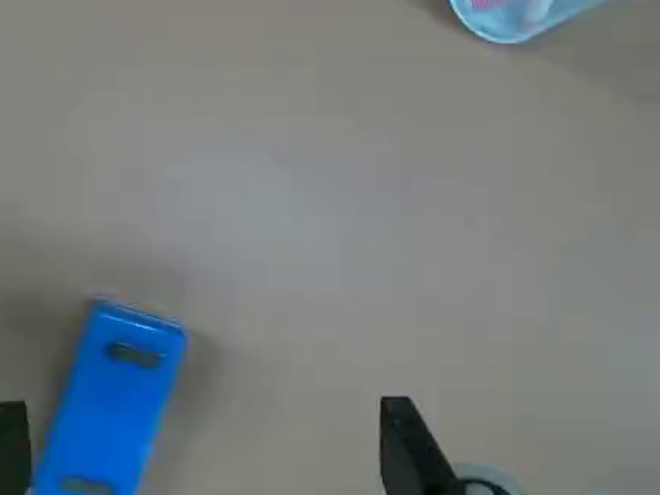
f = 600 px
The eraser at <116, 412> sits 7.1 inches from the gripper's fingertips.
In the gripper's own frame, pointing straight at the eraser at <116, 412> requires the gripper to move down.
